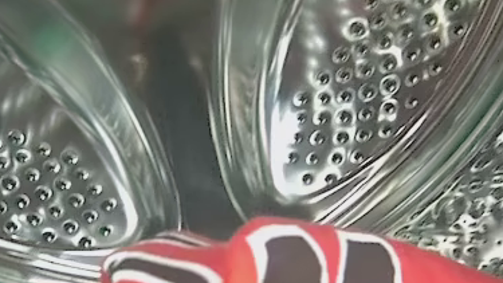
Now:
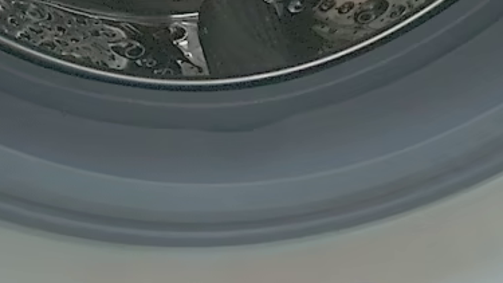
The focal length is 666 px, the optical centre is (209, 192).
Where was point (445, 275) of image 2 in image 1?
out of view
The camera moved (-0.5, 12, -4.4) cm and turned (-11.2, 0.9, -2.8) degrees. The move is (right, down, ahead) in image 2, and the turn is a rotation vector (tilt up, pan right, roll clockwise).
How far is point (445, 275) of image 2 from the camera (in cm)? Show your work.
Same point in image 1: out of view, so can't triangulate
Estimated depth: about 24.8 cm
